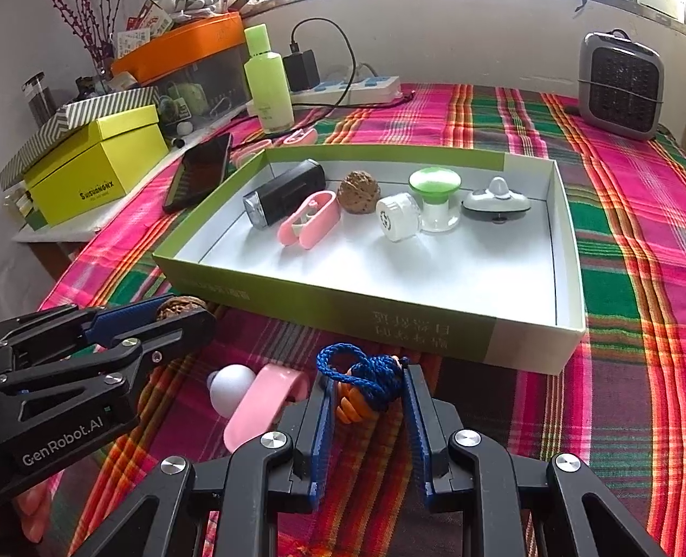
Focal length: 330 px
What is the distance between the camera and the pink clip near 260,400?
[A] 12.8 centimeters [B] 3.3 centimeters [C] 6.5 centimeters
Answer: A
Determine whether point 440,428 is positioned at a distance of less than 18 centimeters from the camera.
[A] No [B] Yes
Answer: B
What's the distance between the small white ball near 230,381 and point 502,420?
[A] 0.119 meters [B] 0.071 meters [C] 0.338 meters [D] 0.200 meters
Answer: A
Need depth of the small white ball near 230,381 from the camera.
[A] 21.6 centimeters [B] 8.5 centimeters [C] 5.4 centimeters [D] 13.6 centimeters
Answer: D
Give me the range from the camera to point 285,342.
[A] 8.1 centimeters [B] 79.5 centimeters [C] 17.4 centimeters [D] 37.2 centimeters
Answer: C
